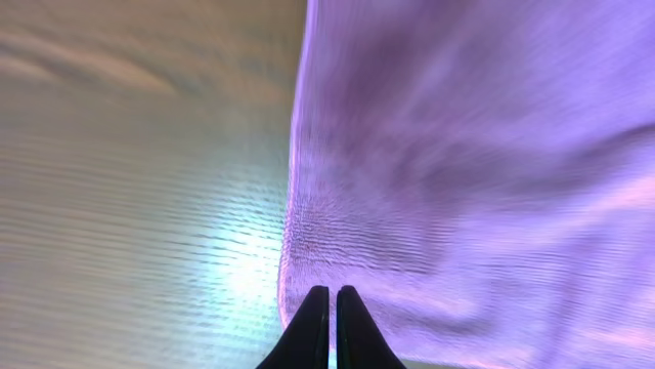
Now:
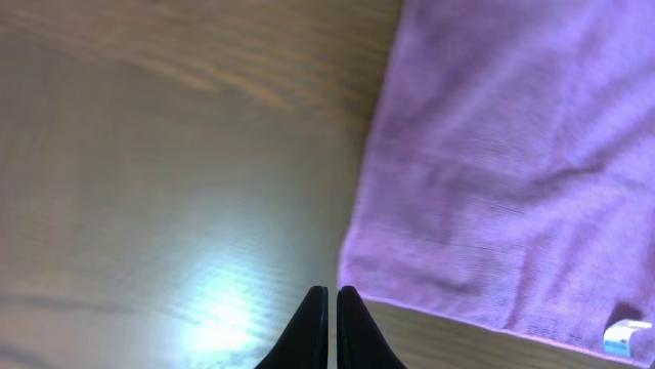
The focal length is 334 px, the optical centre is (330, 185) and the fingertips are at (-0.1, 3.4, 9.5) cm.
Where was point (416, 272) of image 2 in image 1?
[393, 310]
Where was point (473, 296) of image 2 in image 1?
[483, 335]
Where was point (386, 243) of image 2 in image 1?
[341, 277]
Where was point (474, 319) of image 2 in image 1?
[488, 363]
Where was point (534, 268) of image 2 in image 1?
[579, 287]
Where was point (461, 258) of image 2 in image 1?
[459, 287]
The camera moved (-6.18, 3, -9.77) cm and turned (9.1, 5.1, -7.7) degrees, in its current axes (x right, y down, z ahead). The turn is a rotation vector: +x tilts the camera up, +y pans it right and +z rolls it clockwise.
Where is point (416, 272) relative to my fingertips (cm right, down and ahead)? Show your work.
In image 1: (393, 310)
Lens distortion: small
Without the rotation = (393, 310) rotated by (-9.1, -5.1, 7.7) degrees = (344, 379)
Disparity in y = 379 - 272 = 107 px
Pixels from centre = 379 - 185 = 194 px
Depth = (focal length × move down - pixels from centre × move ahead) / disparity = (334 × 3 - 194 × (-9.77)) / 107 = (1002 - (-1895.38)) / 107 = 2897.38 / 107 = 27.1 cm
Right of the camera = (x - centre x) × depth / focal length = (416 - 330) × 27.1 / 334 = 7.0 cm
Down from the camera = (y - centre y) × depth / focal length = (272 - 185) × 27.1 / 334 = 7.1 cm
From the fingertips = (right, down, depth) - fingertips = (7.0, 7.1, 27.1) - (-0.1, 3.4, 9.5) = (7.1, 3.7, 17.6) cm
Between the fingers? no
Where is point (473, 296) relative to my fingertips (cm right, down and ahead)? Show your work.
In image 1: (483, 335)
Lens distortion: small
Without the rotation = (483, 335) rotated by (-9.1, -5.1, 7.7) degrees = (435, 416)
Disparity in y = 416 - 296 = 120 px
Pixels from centre = 416 - 185 = 231 px
Depth = (focal length × move down - pixels from centre × move ahead) / disparity = (334 × 3 - 231 × (-9.77)) / 120 = (1002 - (-2256.87)) / 120 = 3258.87 / 120 = 27.2 cm
Right of the camera ≈ 11.8 cm
Down from the camera ≈ 9.2 cm
From the fingertips = (right, down, depth) - fingertips = (11.8, 9.2, 27.2) - (-0.1, 3.4, 9.5) = (11.9, 5.8, 17.7) cm
Between the fingers? no
